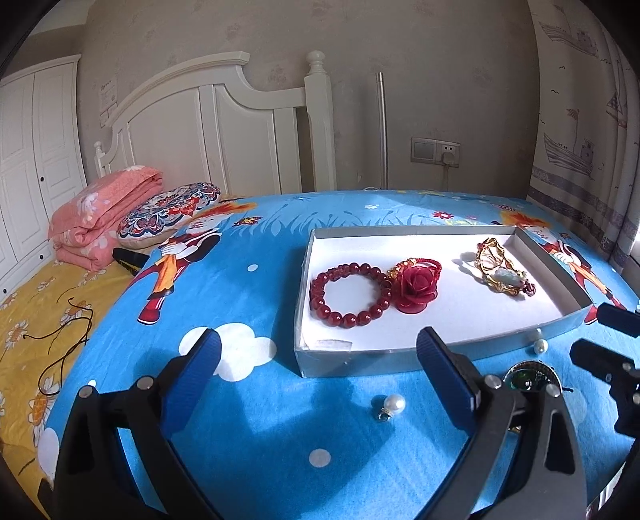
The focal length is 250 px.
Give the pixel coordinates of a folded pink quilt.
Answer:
[104, 211]

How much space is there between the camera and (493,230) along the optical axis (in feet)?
0.878

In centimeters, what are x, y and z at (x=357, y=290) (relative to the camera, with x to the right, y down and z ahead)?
(3.6, 2.5, 23.0)

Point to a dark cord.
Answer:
(85, 329)

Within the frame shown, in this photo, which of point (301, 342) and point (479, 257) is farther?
point (479, 257)

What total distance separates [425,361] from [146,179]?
1205mm

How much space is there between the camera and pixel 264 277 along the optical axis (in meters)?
0.263

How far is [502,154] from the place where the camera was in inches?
24.59

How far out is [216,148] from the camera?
83.9 centimetres

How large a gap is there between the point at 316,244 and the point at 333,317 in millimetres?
108

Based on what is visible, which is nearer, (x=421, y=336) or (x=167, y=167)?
(x=421, y=336)

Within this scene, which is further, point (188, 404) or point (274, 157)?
point (274, 157)

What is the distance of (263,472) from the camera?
0.329 ft

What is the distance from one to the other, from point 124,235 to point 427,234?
2.395ft

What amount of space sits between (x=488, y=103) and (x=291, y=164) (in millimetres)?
742

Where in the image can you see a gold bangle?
(524, 378)

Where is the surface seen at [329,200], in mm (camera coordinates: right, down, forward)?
(18, -114, 441)

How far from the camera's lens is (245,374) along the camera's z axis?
0.531ft

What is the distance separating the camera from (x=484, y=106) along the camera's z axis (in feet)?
1.841

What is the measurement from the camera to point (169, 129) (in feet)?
2.713

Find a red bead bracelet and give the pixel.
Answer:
[348, 296]

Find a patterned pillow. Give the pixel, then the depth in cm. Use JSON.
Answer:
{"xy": [172, 211], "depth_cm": 57.0}

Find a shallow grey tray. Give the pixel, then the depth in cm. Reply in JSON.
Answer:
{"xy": [380, 362], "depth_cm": 14.3}
